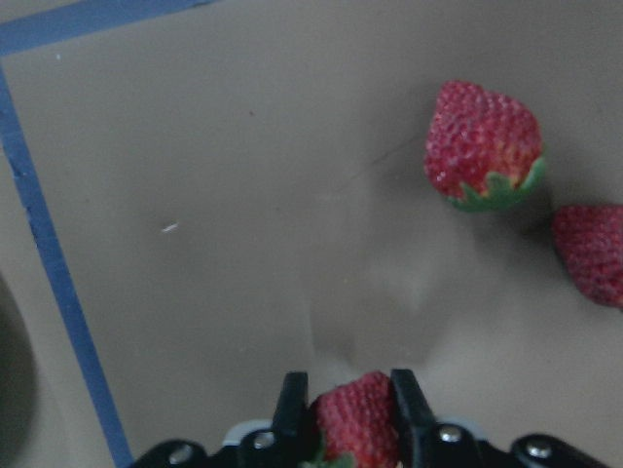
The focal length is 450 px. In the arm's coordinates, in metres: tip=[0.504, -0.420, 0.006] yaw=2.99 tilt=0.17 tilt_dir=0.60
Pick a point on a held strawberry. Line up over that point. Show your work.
Held strawberry: pixel (359, 437)
Where the gripper would land: (347, 398)
Error right in the image ≈ 0.006 m
Error up in the image ≈ 0.005 m (measured parallel to the ground, though from here the point appears below the landing spot)
Image right, in the arm's axes = (cos(yaw), sin(yaw)) = (cos(2.99), sin(2.99)) = (-0.989, 0.151)
Image up, in the arm's axes = (-sin(yaw), cos(yaw)) = (-0.151, -0.989)
Move = error right · image right + error up · image up = 0.006 · (-0.989, 0.151) + 0.005 · (-0.151, -0.989) = (-0.007, -0.004) m
New position = tip + move = (0.504, -0.420) + (-0.007, -0.004) = (0.497, -0.424) m
Distance to move = √((-0.007)² + (-0.004)²) = 0.008 m
Lined up to begin with (within 0.02 m)? 0.008 < 0.02, so yes
